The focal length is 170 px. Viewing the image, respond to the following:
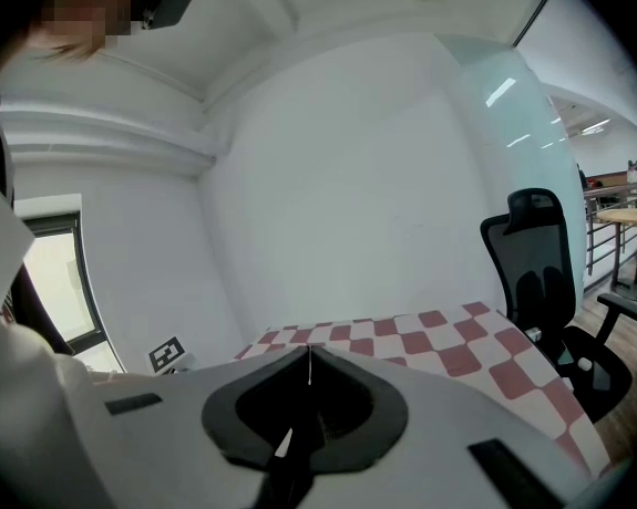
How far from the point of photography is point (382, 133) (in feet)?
2.870

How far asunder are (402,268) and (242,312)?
147.1 cm

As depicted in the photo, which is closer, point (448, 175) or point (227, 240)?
point (448, 175)

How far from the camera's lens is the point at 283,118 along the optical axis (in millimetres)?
1038

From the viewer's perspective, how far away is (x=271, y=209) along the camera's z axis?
3.924 ft

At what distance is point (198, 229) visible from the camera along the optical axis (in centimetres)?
137.5

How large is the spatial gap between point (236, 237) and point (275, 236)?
40.6cm

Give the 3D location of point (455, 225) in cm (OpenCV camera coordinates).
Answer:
(83.1, -18.2, 84.9)

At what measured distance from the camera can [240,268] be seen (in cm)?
139.5

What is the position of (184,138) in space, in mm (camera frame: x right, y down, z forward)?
(-986, -882, 887)

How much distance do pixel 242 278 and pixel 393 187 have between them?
1392mm

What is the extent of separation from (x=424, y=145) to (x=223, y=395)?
1248mm

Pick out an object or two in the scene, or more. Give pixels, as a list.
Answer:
- black office chair [546, 278]

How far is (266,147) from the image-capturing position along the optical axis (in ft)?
3.677

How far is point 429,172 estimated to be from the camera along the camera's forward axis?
0.842 m

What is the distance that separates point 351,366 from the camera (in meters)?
0.077

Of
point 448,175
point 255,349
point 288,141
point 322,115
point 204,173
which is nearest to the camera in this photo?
point 255,349

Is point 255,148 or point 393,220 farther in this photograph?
point 255,148
